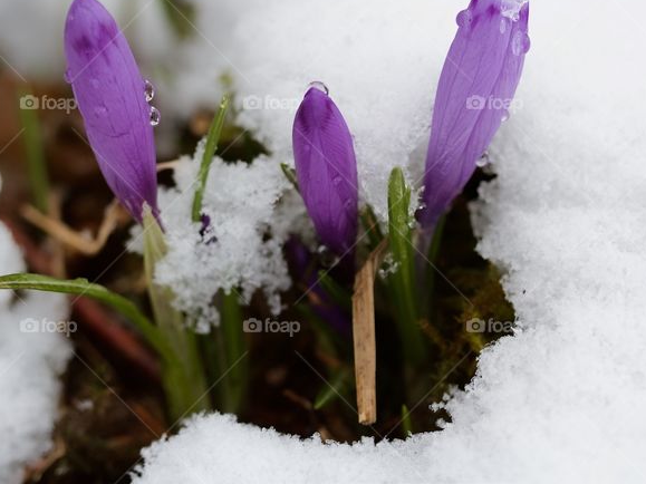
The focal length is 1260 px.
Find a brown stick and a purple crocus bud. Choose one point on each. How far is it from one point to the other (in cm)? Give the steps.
Brown stick: pixel (365, 337), depth ~ 17.8 cm
Purple crocus bud: pixel (476, 85), depth ~ 16.3 cm
Difference in the image plane ~ 3.8 cm
Depth difference = 17.8 - 16.3 = 1.5 cm
Straight-line distance = sqrt(difference in the image plane**2 + depth difference**2) = sqrt(3.8**2 + 1.5**2) = 4.1 cm
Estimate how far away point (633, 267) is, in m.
0.166
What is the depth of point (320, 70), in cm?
18.8
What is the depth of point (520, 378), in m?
0.162
